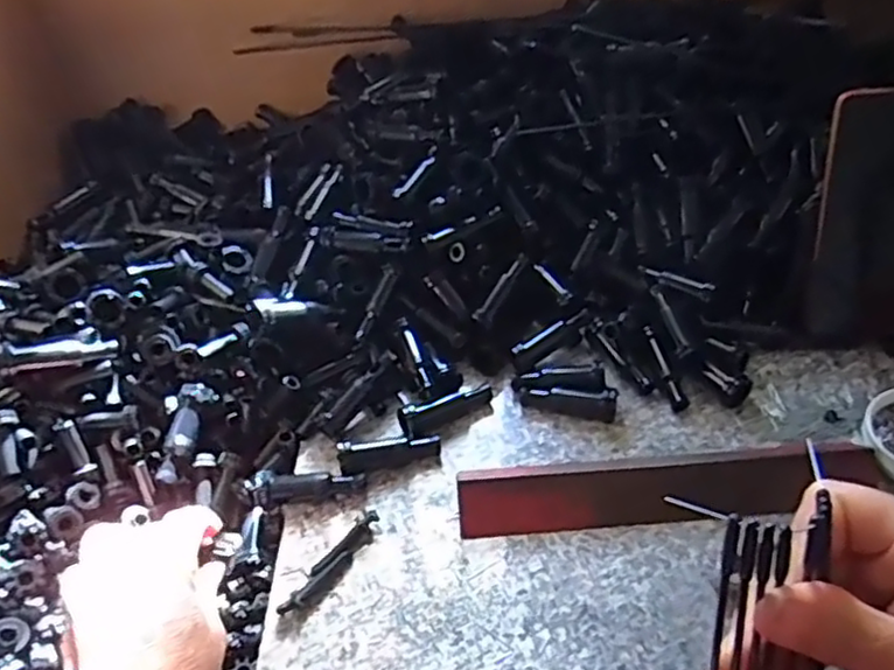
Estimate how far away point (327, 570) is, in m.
0.436
